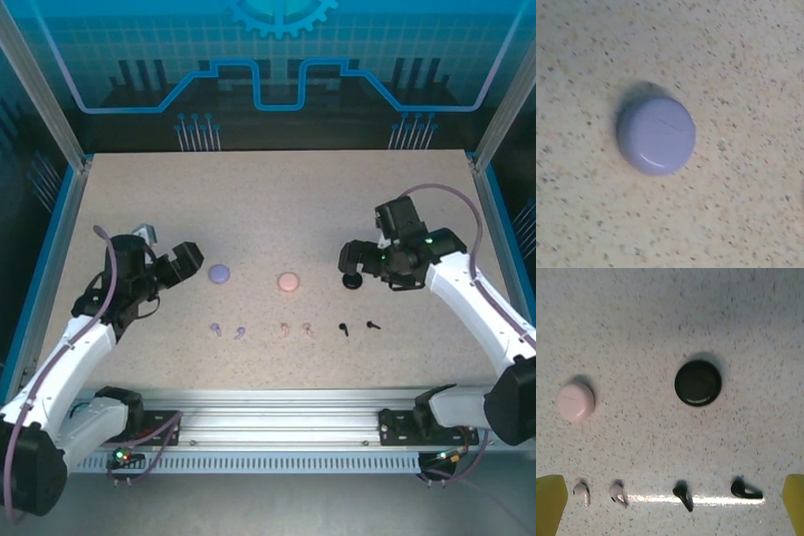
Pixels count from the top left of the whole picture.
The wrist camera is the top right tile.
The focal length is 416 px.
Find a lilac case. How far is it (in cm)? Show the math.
Position in the image: (656, 135)
Edges: (655, 94), (655, 174)
Span in the image = 174 - 94 = 80 px
Actual span: about 4.8 cm
Depth = focal length * actual span / span in the image = 416 * 4.8 / 80 = 25.0 cm
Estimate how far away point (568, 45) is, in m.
0.249
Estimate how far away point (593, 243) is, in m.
0.230
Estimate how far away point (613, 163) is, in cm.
24.8
